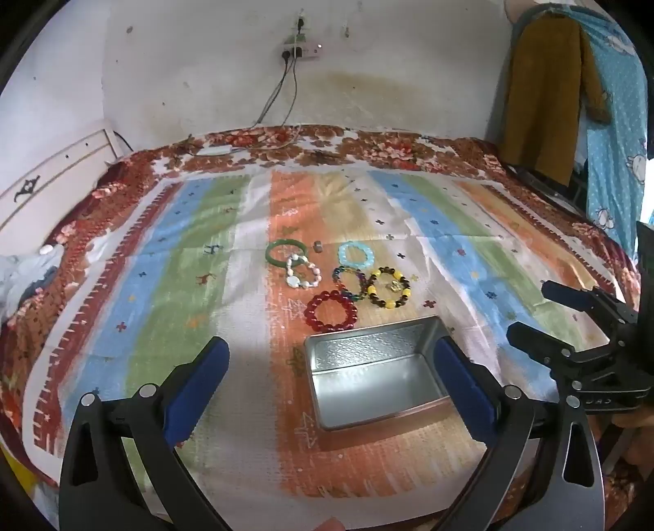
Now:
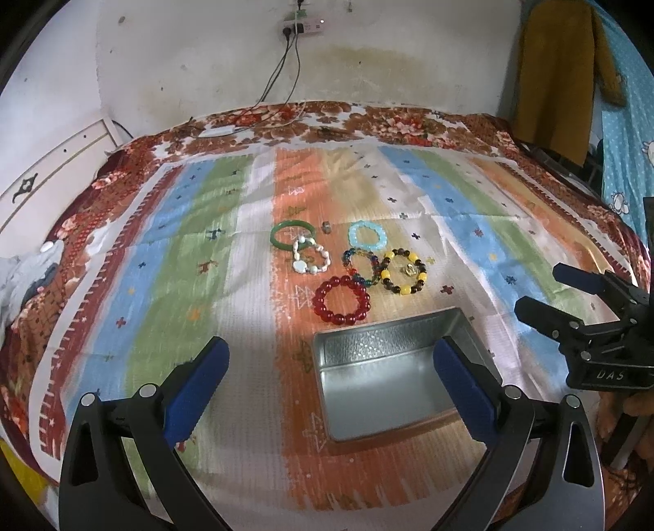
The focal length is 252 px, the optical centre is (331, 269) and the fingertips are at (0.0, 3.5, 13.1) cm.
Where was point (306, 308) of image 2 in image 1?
[298, 319]
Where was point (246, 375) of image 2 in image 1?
[242, 380]
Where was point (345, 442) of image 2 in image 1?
[336, 429]
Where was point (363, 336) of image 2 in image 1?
[351, 341]
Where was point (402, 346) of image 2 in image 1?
[387, 353]
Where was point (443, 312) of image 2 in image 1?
[424, 320]
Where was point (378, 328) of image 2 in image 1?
[365, 333]
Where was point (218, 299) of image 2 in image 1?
[217, 309]
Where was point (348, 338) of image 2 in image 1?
[337, 343]
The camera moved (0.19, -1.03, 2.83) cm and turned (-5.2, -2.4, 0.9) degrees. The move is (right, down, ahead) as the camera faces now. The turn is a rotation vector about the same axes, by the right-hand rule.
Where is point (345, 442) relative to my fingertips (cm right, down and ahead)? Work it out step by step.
Same point in image 1: (336, 429)
Lens distortion: too large to triangulate
Estimated depth ≈ 13.4 cm
Right of the camera ≈ 0.9 cm
Down from the camera ≈ 11.1 cm
From the fingertips = (right, down, depth) - fingertips = (0.9, 11.1, 13.4) - (0.0, 3.5, 13.1) = (0.9, 7.6, 0.3) cm
Between the fingers? no
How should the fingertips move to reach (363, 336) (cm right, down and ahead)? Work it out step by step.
Same point in image 1: (351, 341)
Lens distortion: small
Without the rotation = (351, 341) rotated by (5.2, 2.4, -0.9) degrees = (362, 317)
Disparity in y = 317 - 336 = -19 px
Pixels from centre = 317 - 269 = 48 px
Depth = (focal length * move down - pixels from centre * move ahead) / disparity = (252 * (-1.03) - 48 * 2.83) / (-19) = (-259.56 - 135.84) / (-19) = -395.4 / (-19) = 20.8 cm
Right of the camera ≈ 2.7 cm
Down from the camera ≈ 5.7 cm
From the fingertips = (right, down, depth) - fingertips = (2.7, 5.7, 20.8) - (0.0, 3.5, 13.1) = (2.7, 2.2, 7.7) cm
Between the fingers? no
